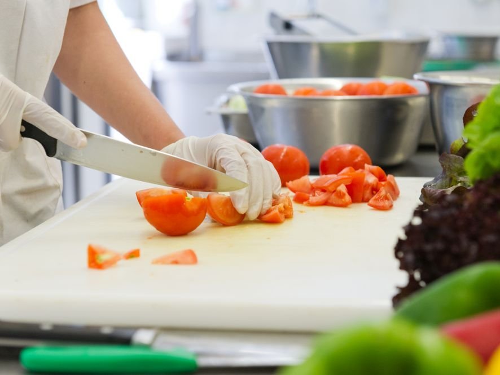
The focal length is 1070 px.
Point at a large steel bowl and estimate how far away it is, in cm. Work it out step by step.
Position in the image: (338, 118)
Endpoints: (229, 89), (421, 127)
Span in the image = sqrt((421 - 229)^2 + (127 - 89)^2) = 196 px
Actual span: about 29.5 cm
Depth = focal length * actual span / span in the image = 1070 * 29.5 / 196 = 161.0 cm
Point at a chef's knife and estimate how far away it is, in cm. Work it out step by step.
Position in the image: (134, 162)
Endpoints: (21, 133), (246, 186)
Span in the image = sqrt((246 - 21)^2 + (186 - 133)^2) = 231 px
Actual span: about 28.1 cm
Depth = focal length * actual span / span in the image = 1070 * 28.1 / 231 = 130.2 cm
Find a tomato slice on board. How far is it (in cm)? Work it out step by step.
Position in the image: (174, 213)
Endpoints: (143, 211), (206, 214)
Span in the image = sqrt((206 - 143)^2 + (214 - 211)^2) = 63 px
Actual span: about 7.3 cm
Depth = focal length * actual span / span in the image = 1070 * 7.3 / 63 = 124.0 cm
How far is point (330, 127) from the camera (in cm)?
160.1
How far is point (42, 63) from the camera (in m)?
1.448
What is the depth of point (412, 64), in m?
2.117
